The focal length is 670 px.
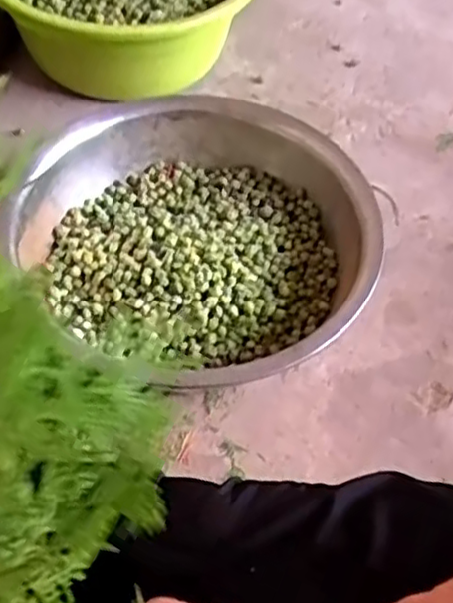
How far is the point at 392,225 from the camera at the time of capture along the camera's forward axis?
0.98 m

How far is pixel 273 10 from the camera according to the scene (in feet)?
4.12

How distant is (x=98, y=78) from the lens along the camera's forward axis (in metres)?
1.02

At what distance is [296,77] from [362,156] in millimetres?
215

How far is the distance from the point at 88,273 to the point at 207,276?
147 mm

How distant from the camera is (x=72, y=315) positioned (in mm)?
802

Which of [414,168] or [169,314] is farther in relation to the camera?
[414,168]

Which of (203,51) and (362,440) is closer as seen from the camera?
(362,440)

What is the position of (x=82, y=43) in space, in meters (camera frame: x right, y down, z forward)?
(-0.205, -0.368, 0.953)

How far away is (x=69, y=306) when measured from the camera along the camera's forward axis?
0.81m

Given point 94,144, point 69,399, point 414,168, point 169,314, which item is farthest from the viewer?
point 414,168

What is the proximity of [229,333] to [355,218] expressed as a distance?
0.21 meters

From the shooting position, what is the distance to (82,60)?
998mm

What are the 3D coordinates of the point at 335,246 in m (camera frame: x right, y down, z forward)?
(0.140, -0.071, 0.866)

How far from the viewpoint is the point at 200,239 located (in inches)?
32.86

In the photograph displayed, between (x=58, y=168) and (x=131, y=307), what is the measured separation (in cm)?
20.9

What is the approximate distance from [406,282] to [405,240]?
3.46 inches

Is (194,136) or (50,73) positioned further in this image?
(50,73)

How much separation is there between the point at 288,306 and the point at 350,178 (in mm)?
180

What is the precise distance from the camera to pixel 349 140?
3.543 feet

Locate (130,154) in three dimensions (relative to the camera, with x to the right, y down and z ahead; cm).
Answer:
(-13.2, -20.3, 92.9)

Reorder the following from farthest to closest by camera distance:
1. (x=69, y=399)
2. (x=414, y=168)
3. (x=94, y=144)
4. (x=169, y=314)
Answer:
(x=414, y=168), (x=94, y=144), (x=169, y=314), (x=69, y=399)

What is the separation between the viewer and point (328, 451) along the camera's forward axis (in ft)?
2.56
